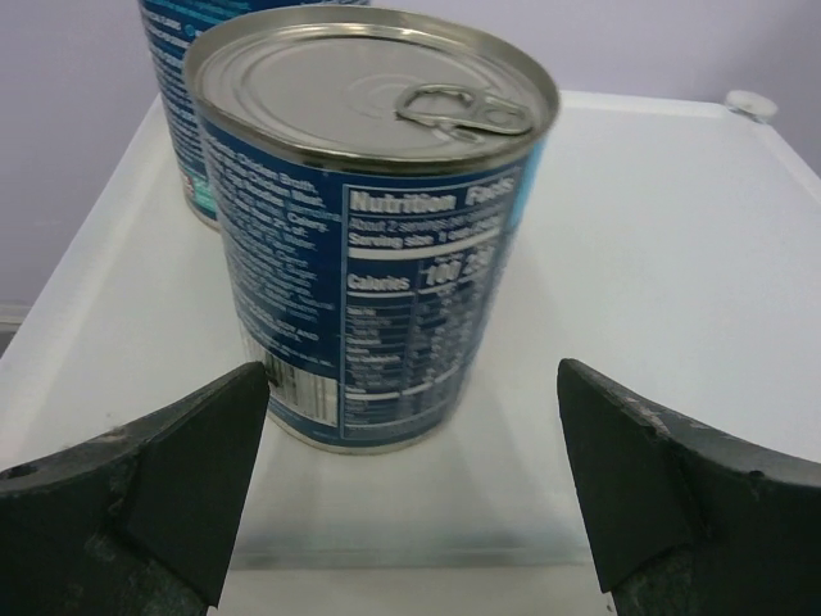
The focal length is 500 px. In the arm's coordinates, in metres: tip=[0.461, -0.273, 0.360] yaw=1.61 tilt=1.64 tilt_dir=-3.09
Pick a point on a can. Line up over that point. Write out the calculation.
Can: at (372, 179)
Spot straight below the gripper: (410, 371)
Gap right in the picture ≈ -0.014 m
Gap up in the picture ≈ -0.008 m (measured in the arm's xy plane; from this camera angle, the point appears above the landing spot)
Picture right, in the arm's axes = (cos(yaw), sin(yaw)) = (cos(1.61), sin(1.61)) = (-0.039, 0.999)
Picture up, in the arm's axes = (-sin(yaw), cos(yaw)) = (-0.999, -0.039)
Move = gap right · picture right + gap up · picture up = -0.014 · (-0.039, 0.999) + (-0.008) · (-0.999, -0.039) = (0.009, -0.014) m
New position = tip + move = (0.461, -0.273) + (0.009, -0.014) = (0.470, -0.287) m
Length of the move = √(0.009² + (-0.014)²) = 0.017 m
Lined up already (within 0.02 m)? 0.017 < 0.02, so yes
